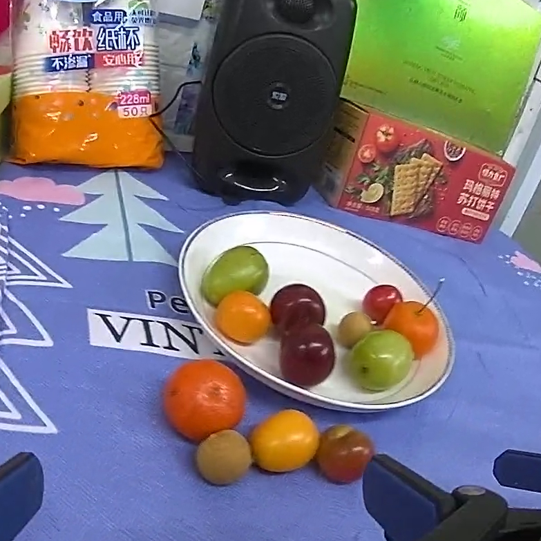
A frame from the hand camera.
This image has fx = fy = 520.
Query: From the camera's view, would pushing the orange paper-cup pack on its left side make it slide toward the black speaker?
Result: Yes.
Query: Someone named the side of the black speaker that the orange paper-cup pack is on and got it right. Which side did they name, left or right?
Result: Left.
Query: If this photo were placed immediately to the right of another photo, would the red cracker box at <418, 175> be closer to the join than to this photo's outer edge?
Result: No.
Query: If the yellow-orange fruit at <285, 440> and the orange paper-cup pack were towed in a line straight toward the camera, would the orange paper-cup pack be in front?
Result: No.
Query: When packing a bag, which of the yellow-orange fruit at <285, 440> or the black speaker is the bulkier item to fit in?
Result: The black speaker.
